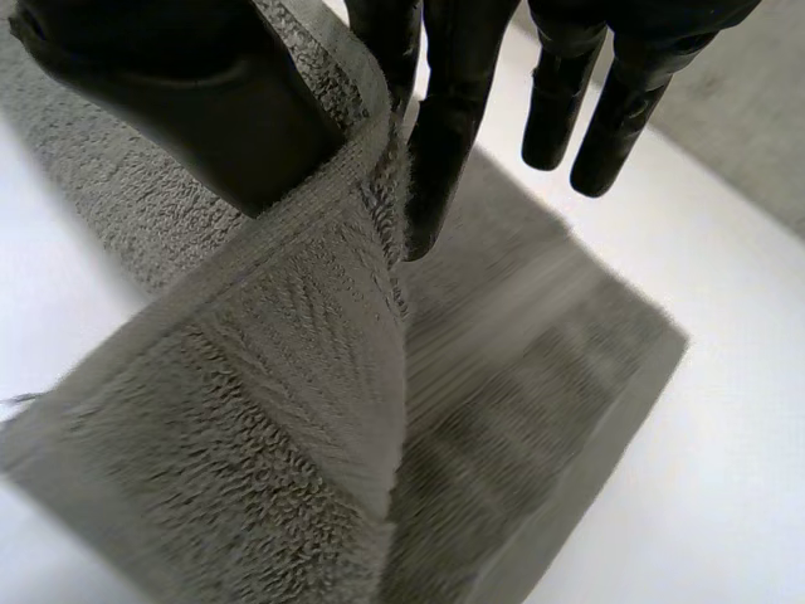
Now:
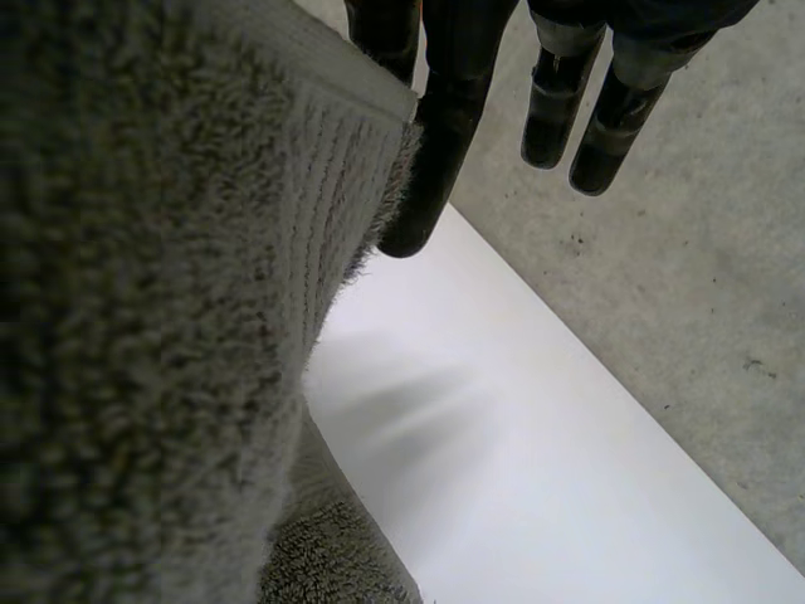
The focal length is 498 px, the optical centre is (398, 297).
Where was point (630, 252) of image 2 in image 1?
[765, 84]
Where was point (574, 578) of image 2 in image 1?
[738, 354]
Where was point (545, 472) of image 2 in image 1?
[704, 285]
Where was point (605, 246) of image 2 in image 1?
[738, 82]
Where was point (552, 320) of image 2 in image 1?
[688, 162]
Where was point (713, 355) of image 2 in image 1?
out of view
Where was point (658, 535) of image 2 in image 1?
[802, 321]
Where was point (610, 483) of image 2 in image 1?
[758, 288]
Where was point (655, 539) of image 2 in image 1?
[800, 323]
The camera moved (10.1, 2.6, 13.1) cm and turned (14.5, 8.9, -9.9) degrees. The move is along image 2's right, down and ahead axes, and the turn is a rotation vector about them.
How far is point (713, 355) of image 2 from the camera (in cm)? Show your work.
In image 1: out of view, so can't triangulate
Depth by eye ≈ 48.6 cm
